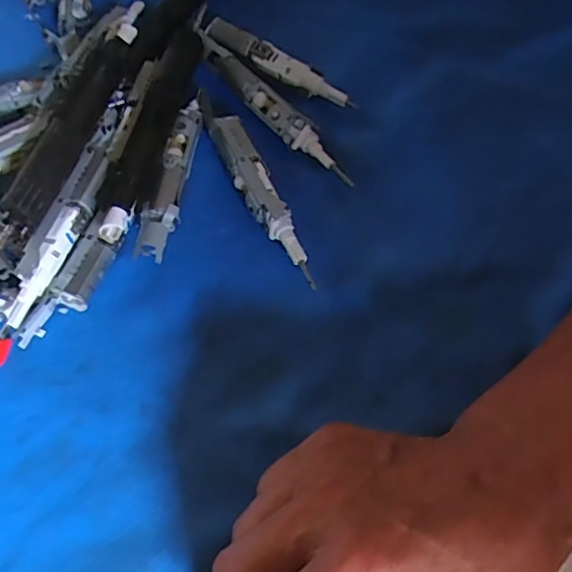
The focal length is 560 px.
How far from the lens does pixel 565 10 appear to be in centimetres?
37.9

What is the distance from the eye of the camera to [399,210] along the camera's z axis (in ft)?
1.05

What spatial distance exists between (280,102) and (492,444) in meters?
0.22

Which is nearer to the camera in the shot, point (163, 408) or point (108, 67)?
point (163, 408)

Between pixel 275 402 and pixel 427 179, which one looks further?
pixel 427 179

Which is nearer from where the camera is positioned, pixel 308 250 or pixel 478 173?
pixel 308 250

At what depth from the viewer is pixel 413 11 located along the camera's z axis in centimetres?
38.0

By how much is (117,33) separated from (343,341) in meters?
0.23

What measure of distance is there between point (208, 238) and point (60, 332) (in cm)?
9.2

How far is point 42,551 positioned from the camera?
9.66 inches

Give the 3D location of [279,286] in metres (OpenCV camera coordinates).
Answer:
(-0.003, 0.000, 0.297)

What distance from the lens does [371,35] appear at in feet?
1.25

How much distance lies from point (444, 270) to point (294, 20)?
0.765 feet

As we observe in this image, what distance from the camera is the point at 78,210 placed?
11.66 inches

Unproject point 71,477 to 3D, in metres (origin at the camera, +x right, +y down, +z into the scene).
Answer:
(-0.099, 0.088, 0.259)

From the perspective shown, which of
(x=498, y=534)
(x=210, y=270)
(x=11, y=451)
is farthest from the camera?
(x=210, y=270)

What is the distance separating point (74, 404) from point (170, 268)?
8.5cm

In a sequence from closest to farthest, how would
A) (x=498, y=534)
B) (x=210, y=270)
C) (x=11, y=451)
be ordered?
(x=498, y=534) < (x=11, y=451) < (x=210, y=270)

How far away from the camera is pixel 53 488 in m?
0.26

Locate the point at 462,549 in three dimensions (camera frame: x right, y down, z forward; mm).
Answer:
(58, 87, 186)

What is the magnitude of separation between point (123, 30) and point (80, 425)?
0.774 ft

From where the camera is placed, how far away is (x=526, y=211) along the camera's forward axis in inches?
12.66

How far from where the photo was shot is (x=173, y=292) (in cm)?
30.2
